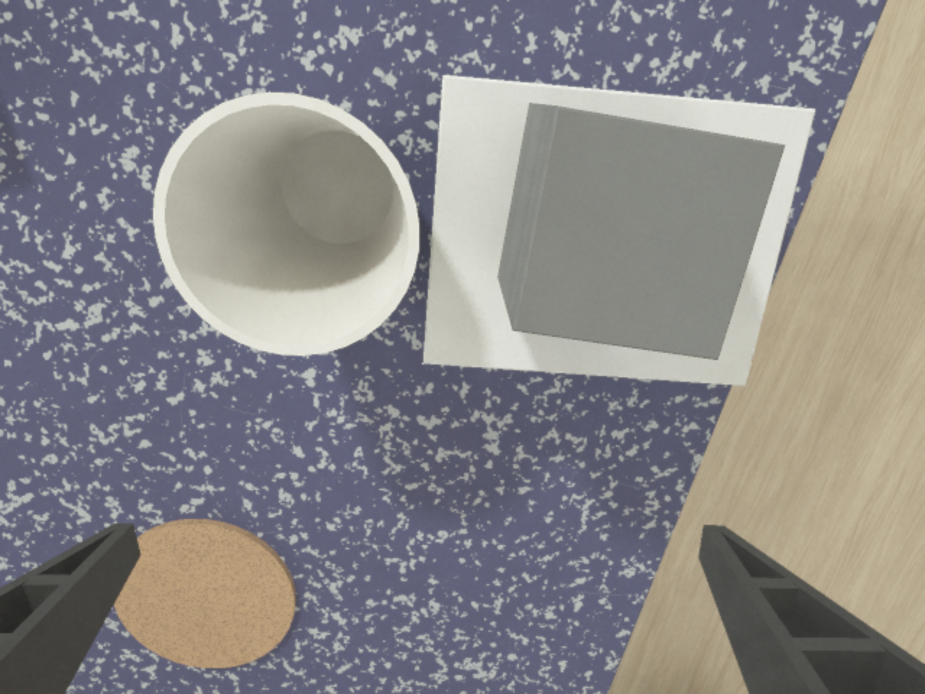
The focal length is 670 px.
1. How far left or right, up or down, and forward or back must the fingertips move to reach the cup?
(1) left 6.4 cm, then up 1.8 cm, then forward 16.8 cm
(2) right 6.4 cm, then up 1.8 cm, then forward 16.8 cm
1
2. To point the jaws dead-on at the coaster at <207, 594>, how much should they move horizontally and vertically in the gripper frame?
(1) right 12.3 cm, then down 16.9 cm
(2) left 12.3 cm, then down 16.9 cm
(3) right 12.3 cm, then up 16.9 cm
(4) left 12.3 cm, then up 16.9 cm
2
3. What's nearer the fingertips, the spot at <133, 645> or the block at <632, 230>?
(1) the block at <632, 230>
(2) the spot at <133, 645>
1
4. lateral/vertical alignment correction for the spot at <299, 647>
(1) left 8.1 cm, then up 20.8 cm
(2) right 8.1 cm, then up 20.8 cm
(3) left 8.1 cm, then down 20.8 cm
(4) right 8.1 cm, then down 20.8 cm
3
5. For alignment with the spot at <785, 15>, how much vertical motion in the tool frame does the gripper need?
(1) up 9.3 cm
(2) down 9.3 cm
1
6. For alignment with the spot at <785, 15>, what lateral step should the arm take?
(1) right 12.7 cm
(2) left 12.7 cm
1
